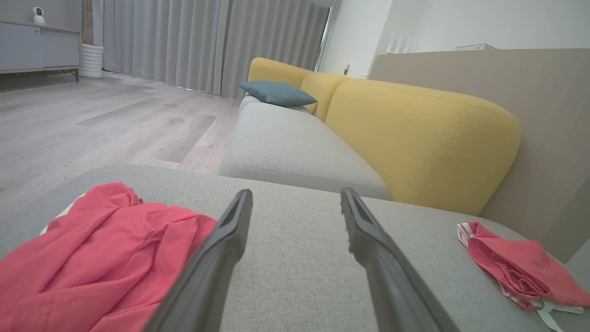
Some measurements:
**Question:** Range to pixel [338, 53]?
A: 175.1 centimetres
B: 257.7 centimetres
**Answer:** B: 257.7 centimetres

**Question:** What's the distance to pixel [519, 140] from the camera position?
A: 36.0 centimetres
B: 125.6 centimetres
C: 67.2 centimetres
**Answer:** C: 67.2 centimetres

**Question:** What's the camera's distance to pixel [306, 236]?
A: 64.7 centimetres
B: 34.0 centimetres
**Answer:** B: 34.0 centimetres

